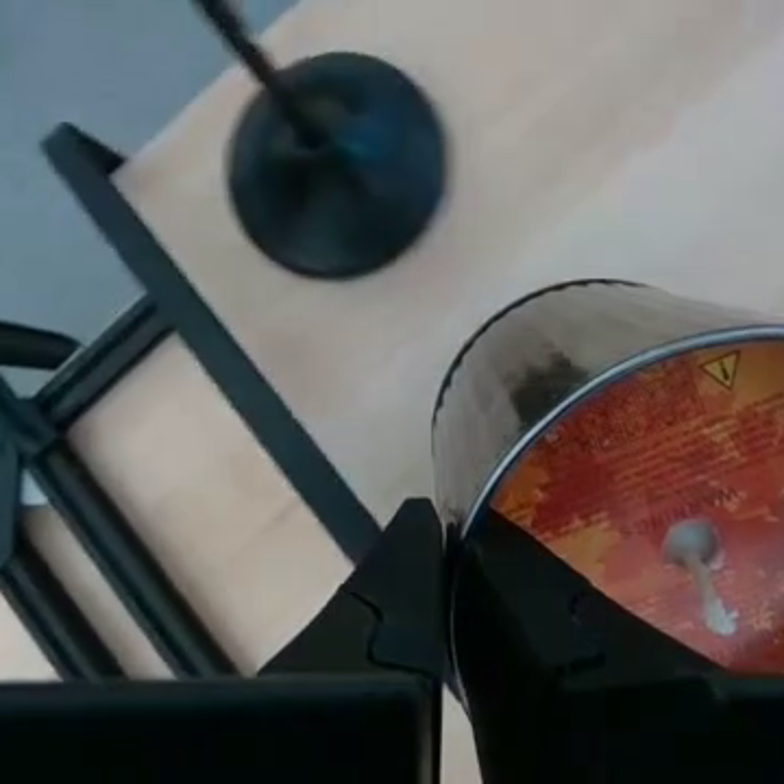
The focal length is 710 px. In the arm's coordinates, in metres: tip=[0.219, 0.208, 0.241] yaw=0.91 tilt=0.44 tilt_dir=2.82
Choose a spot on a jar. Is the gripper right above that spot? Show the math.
Jar: at (776, 501)
Spot straight below the gripper: (456, 486)
Error right in the image ≈ 0.059 m
Error up in the image ≈ 0.002 m
Image right, in the arm's axes = (cos(yaw), sin(yaw)) = (cos(0.91), sin(0.91)) = (0.614, 0.790)
Image up, in the arm's axes = (-sin(yaw), cos(yaw)) = (-0.790, 0.614)
Move = error right * image right + error up * image up = 0.059 * (0.614, 0.790) + 0.002 * (-0.790, 0.614) = (0.035, 0.048) m
New position = tip + move = (0.219, 0.208) + (0.035, 0.048) = (0.254, 0.256) m
Distance to move = sqrt(0.035^2 + 0.048^2) = 0.059 m
Lined up (within 0.02 m)? 0.059 >= 0.02, so no
